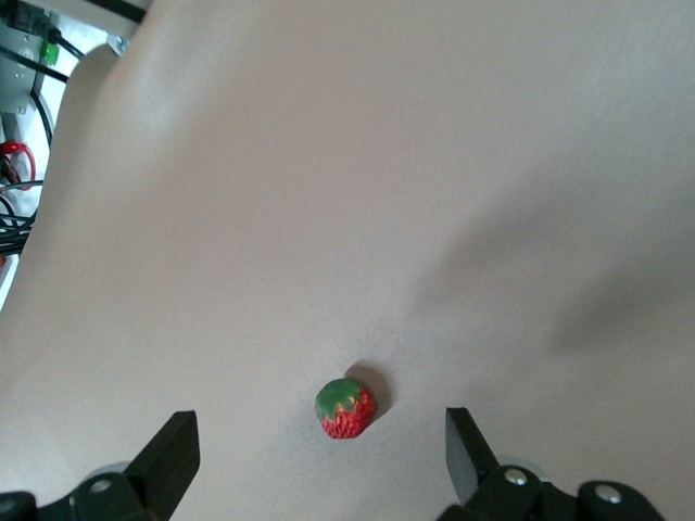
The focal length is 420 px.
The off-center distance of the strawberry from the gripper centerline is 9 mm right.
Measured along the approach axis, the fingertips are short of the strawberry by 64 mm.
